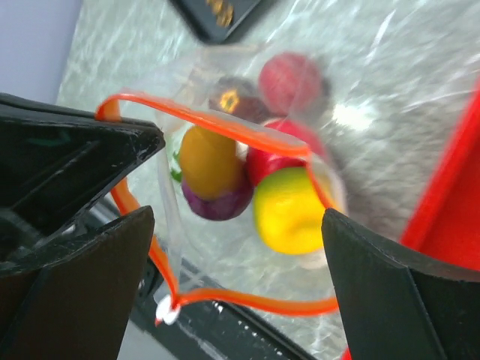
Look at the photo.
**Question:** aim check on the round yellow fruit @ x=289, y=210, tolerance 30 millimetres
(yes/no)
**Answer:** No

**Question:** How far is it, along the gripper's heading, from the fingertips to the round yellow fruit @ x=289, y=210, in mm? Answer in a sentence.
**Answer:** The remaining forward travel before the fingers are even with the round yellow fruit @ x=289, y=210 is 38 millimetres.

